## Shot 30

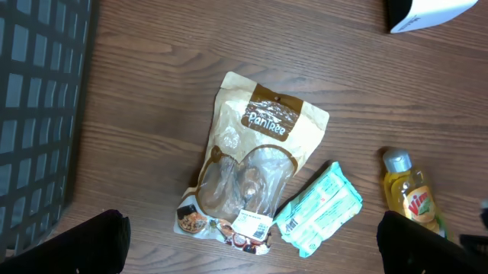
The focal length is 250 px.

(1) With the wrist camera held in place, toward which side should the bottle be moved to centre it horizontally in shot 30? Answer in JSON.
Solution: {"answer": "left"}
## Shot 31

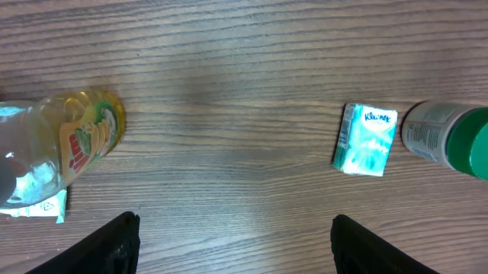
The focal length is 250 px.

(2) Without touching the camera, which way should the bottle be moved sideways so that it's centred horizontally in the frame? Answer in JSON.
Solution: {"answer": "right"}
